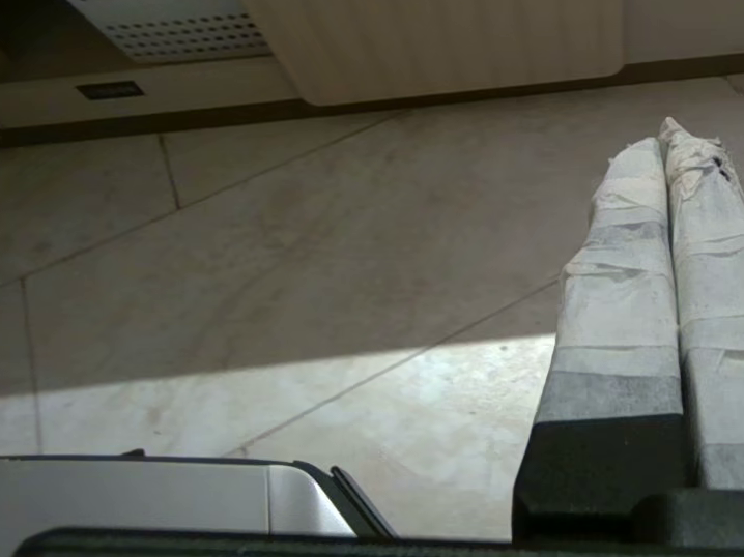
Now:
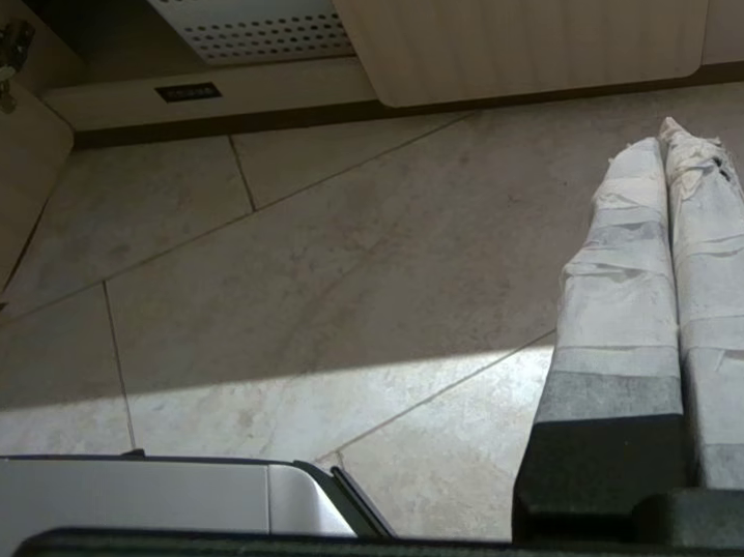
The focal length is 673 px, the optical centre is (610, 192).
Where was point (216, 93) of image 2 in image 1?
[138, 92]
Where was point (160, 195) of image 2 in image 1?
[85, 192]
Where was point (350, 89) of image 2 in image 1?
[274, 88]
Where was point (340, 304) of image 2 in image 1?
[256, 302]
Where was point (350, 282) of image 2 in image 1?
[268, 279]
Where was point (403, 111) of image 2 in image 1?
[333, 109]
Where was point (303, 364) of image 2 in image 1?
[215, 362]
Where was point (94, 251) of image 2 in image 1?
[16, 248]
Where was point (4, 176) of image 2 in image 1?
out of view
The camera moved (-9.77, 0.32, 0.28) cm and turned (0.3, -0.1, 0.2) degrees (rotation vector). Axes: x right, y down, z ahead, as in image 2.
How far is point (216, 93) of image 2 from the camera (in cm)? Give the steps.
Same point in image 1: (138, 92)
Lens distortion: small
Corrected for the turn = (138, 92) rotated by (-0.3, 0.1, -0.2) degrees = (140, 97)
Shift in x = 140 - 216 = -76 px
Pixels from centre = 140 - 610 = -470 px
Depth = (focal length * move right - pixels from centre * move ahead) / shift = (673 * (-9.77) - (-470) * 0.28) / (-76) = (-6575.21 - (-131.6)) / (-76) = -6443.61 / (-76) = 84.8 cm
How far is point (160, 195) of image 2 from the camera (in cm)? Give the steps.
Same point in image 1: (85, 192)
Lens distortion: too large to triangulate
Estimated depth ≈ 86.9 cm
